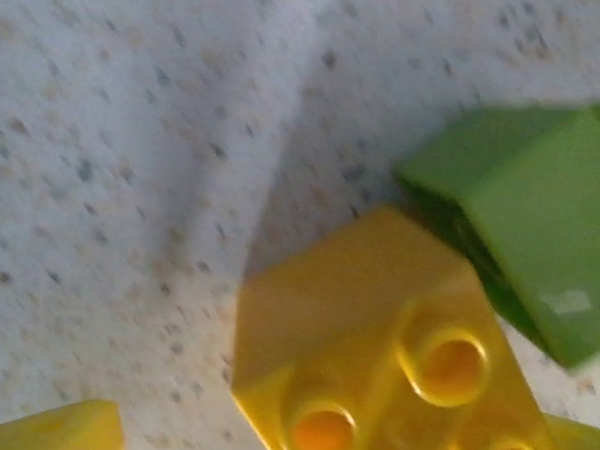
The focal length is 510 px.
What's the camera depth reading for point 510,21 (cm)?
About 8.8 cm
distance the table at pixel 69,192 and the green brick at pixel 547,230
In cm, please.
About 7.6 cm
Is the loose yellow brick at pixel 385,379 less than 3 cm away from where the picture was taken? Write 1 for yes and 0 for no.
0
